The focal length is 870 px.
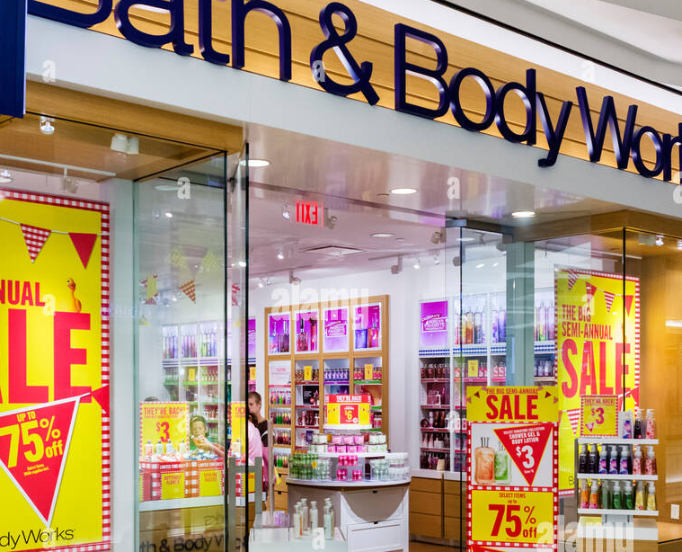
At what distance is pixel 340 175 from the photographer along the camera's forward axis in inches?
212

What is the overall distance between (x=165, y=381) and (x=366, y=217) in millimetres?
4186

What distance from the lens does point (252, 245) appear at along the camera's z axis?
10.6 metres

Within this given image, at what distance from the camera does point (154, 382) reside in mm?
4296

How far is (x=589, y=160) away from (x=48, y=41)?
13.1 ft

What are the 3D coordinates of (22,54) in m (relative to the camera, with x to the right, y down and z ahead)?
(-0.90, -0.63, 2.50)

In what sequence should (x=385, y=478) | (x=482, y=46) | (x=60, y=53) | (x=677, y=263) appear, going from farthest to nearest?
(x=385, y=478) > (x=677, y=263) > (x=482, y=46) > (x=60, y=53)

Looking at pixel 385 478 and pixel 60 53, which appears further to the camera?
pixel 385 478

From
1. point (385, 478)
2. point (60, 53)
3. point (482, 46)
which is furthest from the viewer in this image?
point (385, 478)

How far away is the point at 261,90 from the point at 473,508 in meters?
3.61

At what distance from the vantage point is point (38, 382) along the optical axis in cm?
395

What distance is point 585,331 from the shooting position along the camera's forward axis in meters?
6.63

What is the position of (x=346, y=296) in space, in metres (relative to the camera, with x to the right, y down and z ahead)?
(0.07, 0.29, 12.29)

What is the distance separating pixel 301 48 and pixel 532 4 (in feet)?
6.44

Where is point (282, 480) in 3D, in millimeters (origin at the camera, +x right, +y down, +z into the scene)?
(-693, 2425, 10099)

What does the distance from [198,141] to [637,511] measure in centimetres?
382

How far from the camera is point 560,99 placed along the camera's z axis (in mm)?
6323

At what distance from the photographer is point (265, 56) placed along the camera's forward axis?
4519 mm

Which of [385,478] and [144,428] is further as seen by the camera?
[385,478]

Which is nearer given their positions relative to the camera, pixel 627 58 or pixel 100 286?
pixel 100 286

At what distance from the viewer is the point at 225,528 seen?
4087mm

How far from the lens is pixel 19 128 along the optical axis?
11.7ft

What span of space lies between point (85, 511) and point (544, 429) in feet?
11.4
